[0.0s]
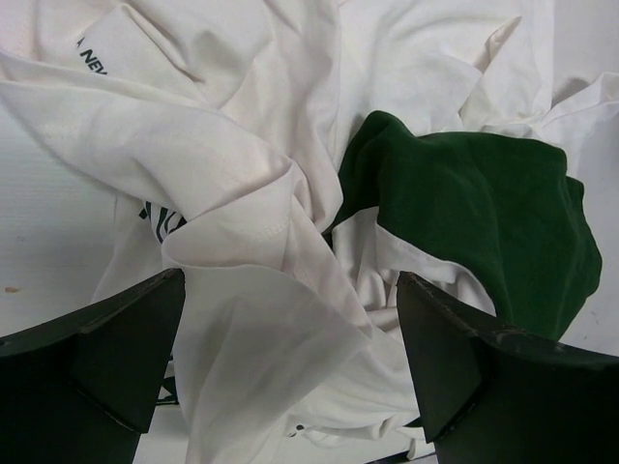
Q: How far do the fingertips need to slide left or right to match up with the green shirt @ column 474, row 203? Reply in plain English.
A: Compared with the fingertips, the green shirt @ column 474, row 203 sits off to the side by 10.6 cm to the right.
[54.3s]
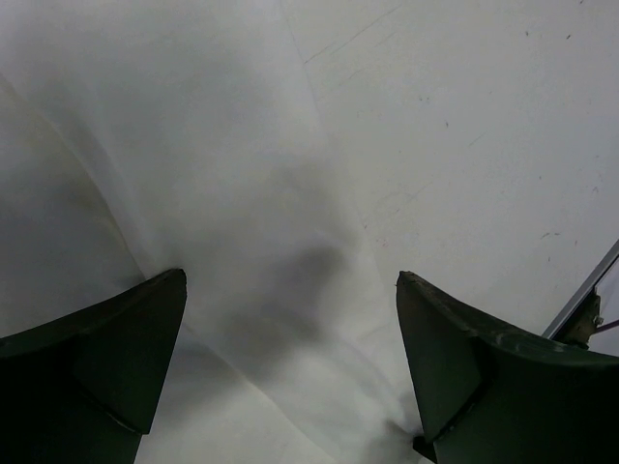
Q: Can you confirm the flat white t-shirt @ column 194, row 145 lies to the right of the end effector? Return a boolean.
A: false
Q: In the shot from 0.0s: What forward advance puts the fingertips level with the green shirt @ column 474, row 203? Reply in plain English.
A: The approach-axis offset between the TCP and the green shirt @ column 474, row 203 is 7.5 cm.
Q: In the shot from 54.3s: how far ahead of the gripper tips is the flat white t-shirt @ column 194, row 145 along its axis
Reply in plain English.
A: Depth-wise, along the approach, the flat white t-shirt @ column 194, row 145 lies in front of the fingers by 3.4 cm.
